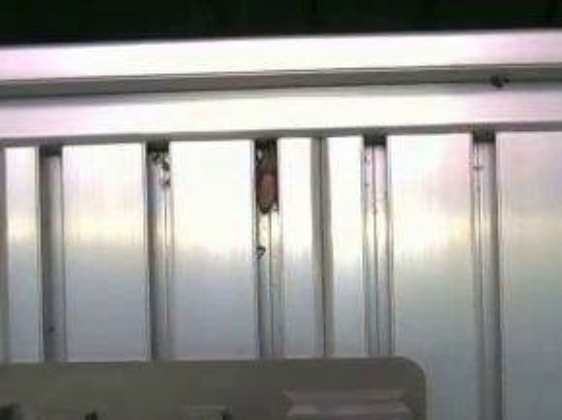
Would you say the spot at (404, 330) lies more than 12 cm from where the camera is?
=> yes
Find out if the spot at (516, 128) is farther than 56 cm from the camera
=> no
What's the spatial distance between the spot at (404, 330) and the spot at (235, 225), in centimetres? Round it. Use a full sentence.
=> A straight line from the spot at (404, 330) to the spot at (235, 225) would be 7 cm long.
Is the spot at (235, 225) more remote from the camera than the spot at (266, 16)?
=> no
